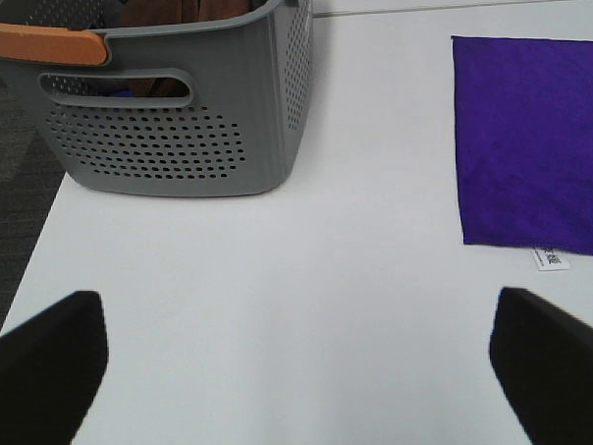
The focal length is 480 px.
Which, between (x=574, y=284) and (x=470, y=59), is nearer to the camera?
(x=574, y=284)

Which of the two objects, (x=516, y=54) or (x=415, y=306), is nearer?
(x=415, y=306)

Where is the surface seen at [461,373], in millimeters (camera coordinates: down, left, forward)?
(110, -120, 361)

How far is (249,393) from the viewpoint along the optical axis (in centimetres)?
36.7

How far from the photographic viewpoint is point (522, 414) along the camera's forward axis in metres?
0.111

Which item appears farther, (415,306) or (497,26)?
(497,26)

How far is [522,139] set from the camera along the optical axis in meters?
0.496

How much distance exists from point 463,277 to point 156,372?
258 millimetres

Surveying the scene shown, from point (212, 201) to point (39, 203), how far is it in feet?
4.009

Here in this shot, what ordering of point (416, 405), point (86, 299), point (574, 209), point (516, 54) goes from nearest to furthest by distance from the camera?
point (86, 299) → point (416, 405) → point (574, 209) → point (516, 54)

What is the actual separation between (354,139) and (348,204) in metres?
0.092

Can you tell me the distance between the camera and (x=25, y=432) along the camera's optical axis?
0.090m

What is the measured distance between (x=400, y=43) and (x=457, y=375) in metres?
0.431

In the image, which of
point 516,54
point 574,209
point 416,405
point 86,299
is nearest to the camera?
point 86,299

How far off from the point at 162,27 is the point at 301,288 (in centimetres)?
23.0

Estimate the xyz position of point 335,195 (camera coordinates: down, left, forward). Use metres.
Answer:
(-0.026, -0.038, 0.474)

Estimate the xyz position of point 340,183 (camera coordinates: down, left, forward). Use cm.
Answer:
(-3.9, -4.4, 48.4)

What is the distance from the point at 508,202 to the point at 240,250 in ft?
0.824

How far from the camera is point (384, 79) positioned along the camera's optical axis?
1.900ft

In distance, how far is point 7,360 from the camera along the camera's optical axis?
0.086 meters

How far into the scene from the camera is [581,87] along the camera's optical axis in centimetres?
53.5

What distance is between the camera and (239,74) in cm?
35.6

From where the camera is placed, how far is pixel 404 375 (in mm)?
364
